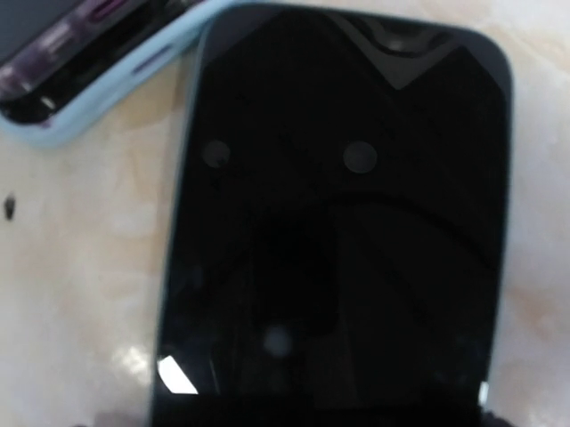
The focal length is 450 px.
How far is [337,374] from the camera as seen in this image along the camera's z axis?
3.48 inches

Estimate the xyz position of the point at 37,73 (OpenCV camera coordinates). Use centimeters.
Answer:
(-5.1, -2.9, 8.6)

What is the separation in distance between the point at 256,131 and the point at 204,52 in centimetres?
2.2

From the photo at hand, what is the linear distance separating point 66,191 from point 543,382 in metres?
0.122

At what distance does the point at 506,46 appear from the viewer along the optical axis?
0.344 ft

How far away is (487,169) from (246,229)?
5.4 cm

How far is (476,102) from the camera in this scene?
9.5cm

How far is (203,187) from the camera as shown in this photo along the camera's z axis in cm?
9.6

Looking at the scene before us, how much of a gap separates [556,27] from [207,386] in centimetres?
12.5

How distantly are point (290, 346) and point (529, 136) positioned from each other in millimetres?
76

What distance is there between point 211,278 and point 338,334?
0.028 meters

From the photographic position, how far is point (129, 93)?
0.103m

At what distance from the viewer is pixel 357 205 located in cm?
9.3

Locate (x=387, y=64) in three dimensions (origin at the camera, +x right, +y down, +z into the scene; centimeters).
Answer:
(2.4, -3.3, 9.6)

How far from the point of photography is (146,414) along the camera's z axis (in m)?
0.095

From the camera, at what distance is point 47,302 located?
97mm

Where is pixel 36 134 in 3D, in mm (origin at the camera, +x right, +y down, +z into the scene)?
(-54, -17, 92)

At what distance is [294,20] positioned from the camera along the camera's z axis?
0.317 feet
